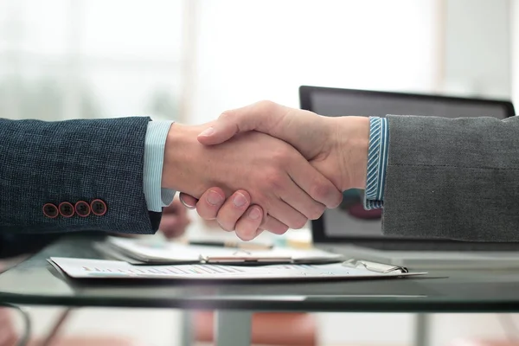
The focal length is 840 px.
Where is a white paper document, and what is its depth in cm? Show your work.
Location: (210, 270)
Opposite edges: (49, 259), (418, 272)
Size in the image = √((418 - 49)² + (272 - 259)²) = 369 px
Physical size ≈ 27.5 cm
Distance from the camera = focal length × physical size / size in the image = 840 × 27.5 / 369 = 62.6 cm
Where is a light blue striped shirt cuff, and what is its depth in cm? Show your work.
Location: (376, 163)
Opposite edges: (373, 208), (380, 118)
Size in the image = √((380 - 373)² + (208 - 118)²) = 90 px
Physical size ≈ 8.4 cm
Distance from the camera = focal length × physical size / size in the image = 840 × 8.4 / 90 = 78.4 cm
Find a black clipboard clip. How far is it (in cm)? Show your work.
Location: (374, 266)
Opposite edges: (342, 262), (408, 271)
Size in the image = √((408 - 342)² + (271 - 262)²) = 67 px
Physical size ≈ 5.3 cm
Distance from the camera = focal length × physical size / size in the image = 840 × 5.3 / 67 = 66.4 cm
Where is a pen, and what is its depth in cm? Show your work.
Location: (233, 245)
Opposite edges: (189, 241), (272, 246)
Size in the image = √((272 - 189)² + (246 - 241)²) = 83 px
Physical size ≈ 8.9 cm
Distance from the camera = focal length × physical size / size in the image = 840 × 8.9 / 83 = 90.1 cm
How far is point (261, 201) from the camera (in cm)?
84.7
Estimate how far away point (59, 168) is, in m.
0.727
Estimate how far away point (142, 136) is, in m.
0.740
